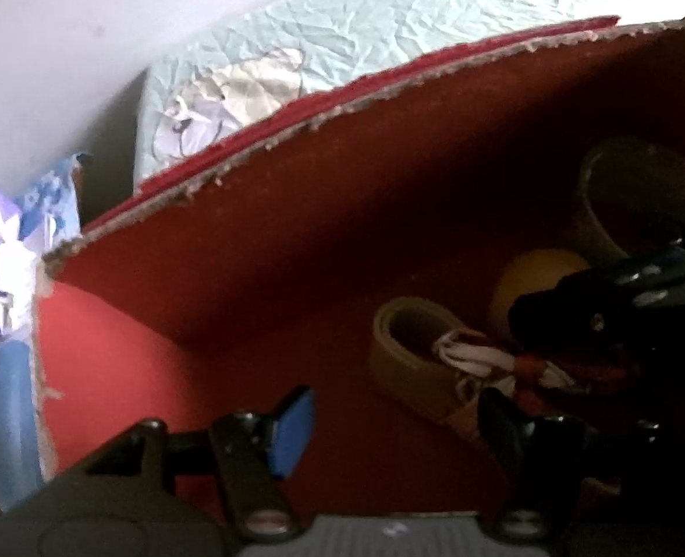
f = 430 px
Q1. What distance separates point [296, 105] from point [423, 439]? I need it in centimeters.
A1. approx. 16.1 cm

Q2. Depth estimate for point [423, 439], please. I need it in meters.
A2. approx. 0.201 m

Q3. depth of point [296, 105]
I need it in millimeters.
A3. approx. 134 mm

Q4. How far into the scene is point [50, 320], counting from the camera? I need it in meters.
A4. approx. 0.130 m

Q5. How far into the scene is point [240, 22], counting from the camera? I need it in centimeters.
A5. approx. 42.7 cm

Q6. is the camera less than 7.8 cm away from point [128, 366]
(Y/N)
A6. N

